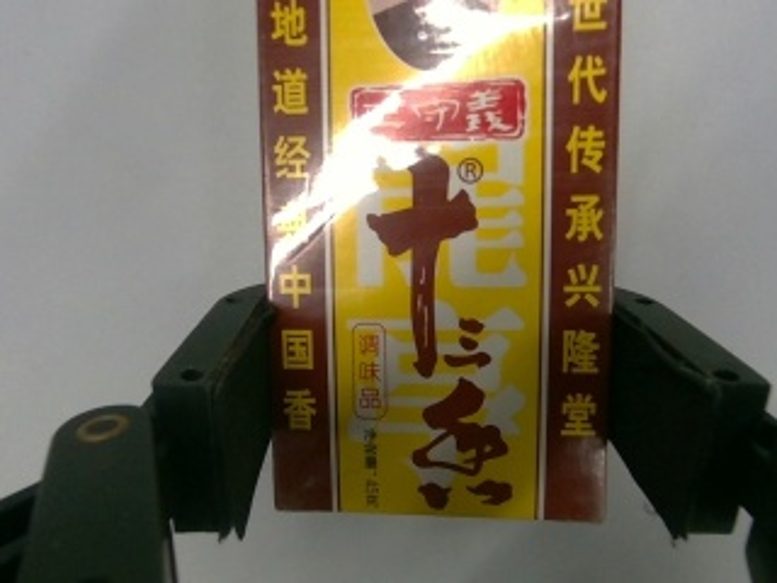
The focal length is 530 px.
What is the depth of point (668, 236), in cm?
10.4
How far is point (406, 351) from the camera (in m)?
0.09
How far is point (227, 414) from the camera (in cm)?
6.7
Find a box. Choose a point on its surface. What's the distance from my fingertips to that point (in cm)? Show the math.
Where the fingertips would meet: pixel (424, 326), depth ~ 11.4 cm
Box: pixel (440, 100), depth ~ 8.4 cm
Forward = object depth - fingertip depth = 8.4 - 11.4 = -3.0 cm
Right of the fingertips ~ 0.0 cm
Down from the fingertips ~ -3.8 cm
Distance = sqrt(forward**2 + right**2 + down**2) = sqrt((-3.0)**2 + 0.0**2 + (-3.8)**2) = 4.8 cm
